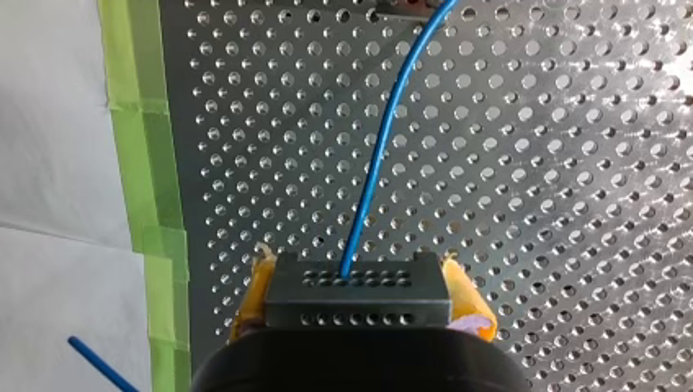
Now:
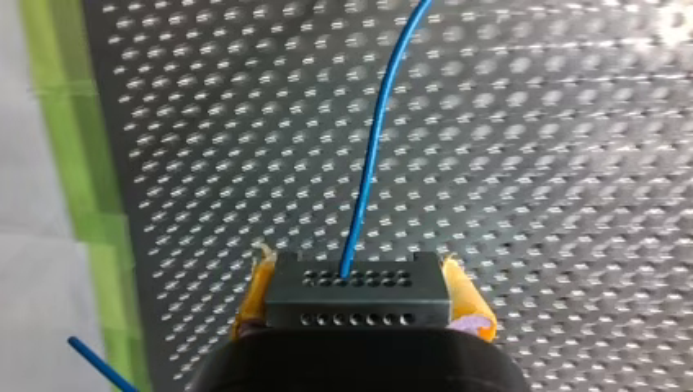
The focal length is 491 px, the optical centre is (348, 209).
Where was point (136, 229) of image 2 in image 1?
[195, 245]
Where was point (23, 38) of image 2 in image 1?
[101, 55]
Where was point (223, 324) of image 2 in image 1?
hidden
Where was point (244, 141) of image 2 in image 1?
[311, 166]
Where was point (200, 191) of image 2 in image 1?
[262, 212]
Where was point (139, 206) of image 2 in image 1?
[206, 223]
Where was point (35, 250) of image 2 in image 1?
[91, 259]
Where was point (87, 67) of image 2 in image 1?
[163, 87]
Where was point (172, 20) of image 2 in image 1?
[252, 47]
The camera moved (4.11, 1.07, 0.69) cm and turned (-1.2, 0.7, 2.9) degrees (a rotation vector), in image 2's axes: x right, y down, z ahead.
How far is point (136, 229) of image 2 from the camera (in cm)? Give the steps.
Same point in image 1: (195, 245)
Lens distortion: small
Without the rotation = (195, 245) rotated by (1.2, -0.7, -2.9) degrees = (190, 243)
Parallax in x = 190 - 136 = 54 px
Pixels from centre = 190 - 348 = -158 px
Depth = (focal length × move right - pixels from centre × move ahead) / parallax = (491 × 4.11 - (-158) × 0.69) / 54 = (2018.01 - (-109.02)) / 54 = 2127.03 / 54 = 39.4 cm
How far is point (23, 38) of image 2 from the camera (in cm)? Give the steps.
Same point in image 1: (101, 55)
Lens distortion: small
Without the rotation = (101, 55) rotated by (1.2, -0.7, -2.9) degrees = (84, 56)
Parallax in x = 84 - 23 = 61 px
Pixels from centre = 84 - 348 = -264 px
Depth = (focal length × move right - pixels from centre × move ahead) / parallax = (491 × 4.11 - (-264) × 0.69) / 61 = (2018.01 - (-182.16)) / 61 = 2200.17 / 61 = 36.1 cm
